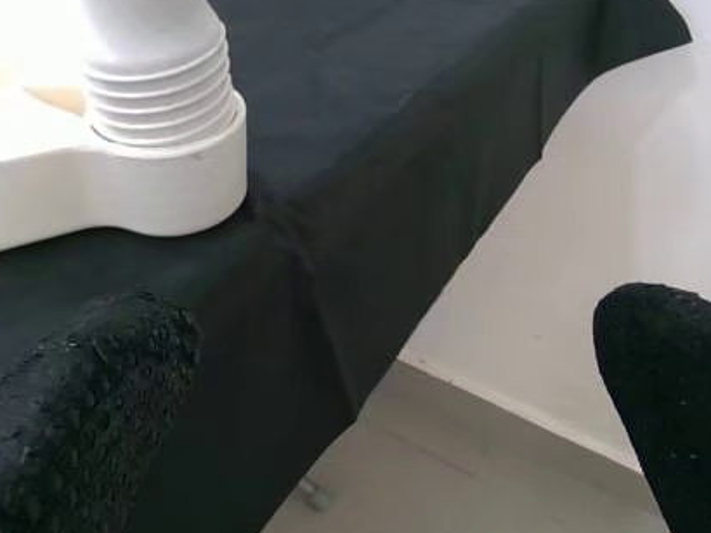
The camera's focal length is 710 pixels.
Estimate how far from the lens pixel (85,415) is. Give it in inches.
2.7

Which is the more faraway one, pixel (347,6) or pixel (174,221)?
pixel (347,6)

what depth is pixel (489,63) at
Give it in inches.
17.6

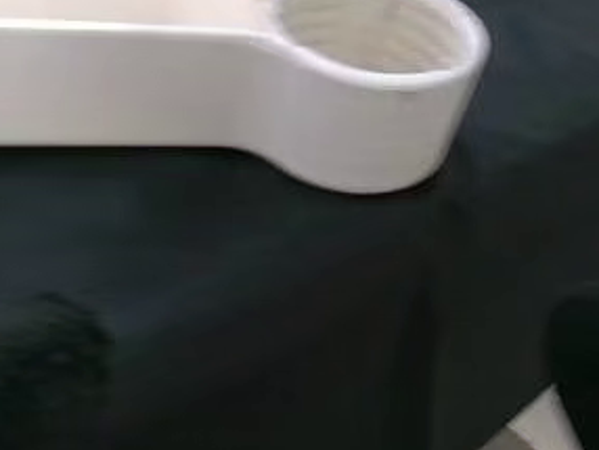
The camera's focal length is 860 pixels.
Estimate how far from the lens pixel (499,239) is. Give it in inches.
11.5

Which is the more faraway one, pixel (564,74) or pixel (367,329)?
pixel (564,74)

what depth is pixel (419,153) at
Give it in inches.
10.1

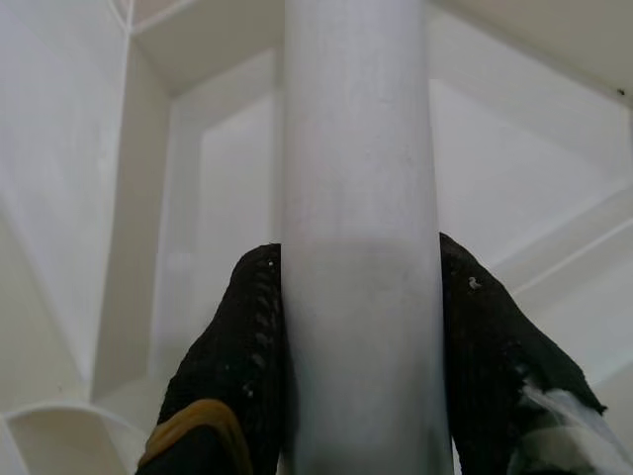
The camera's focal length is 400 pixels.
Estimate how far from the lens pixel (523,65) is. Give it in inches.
5.7

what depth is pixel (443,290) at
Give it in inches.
3.1

